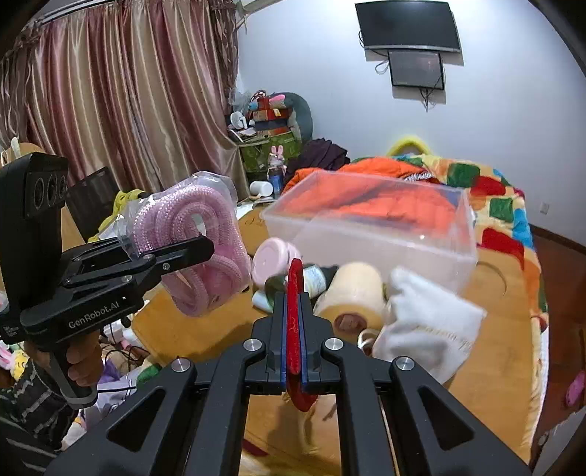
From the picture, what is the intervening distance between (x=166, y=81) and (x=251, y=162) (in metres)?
1.097

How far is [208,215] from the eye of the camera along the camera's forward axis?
0.150 metres

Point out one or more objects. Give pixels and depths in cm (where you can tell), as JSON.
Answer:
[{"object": "flat red pouch", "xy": [293, 315], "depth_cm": 9.6}, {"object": "clear box", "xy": [370, 234]}]

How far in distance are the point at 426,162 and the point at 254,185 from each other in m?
0.934

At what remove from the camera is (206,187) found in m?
0.143

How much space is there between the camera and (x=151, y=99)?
4.307 feet

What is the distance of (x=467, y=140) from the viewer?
3.939ft

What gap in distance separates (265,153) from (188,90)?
2.958 feet

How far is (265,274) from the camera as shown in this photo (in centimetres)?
24.9

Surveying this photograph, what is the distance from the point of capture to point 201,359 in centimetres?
20.7

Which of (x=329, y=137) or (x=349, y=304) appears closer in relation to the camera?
(x=349, y=304)

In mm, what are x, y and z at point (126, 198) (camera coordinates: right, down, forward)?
(-1105, -269, 1208)

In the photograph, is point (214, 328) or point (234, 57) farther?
point (234, 57)

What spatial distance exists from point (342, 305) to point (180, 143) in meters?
1.941

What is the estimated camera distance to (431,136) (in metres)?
1.371

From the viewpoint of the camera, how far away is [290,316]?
9.5 centimetres

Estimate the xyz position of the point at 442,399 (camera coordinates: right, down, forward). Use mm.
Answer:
(46, 48, 45)

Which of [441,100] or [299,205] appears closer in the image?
[299,205]
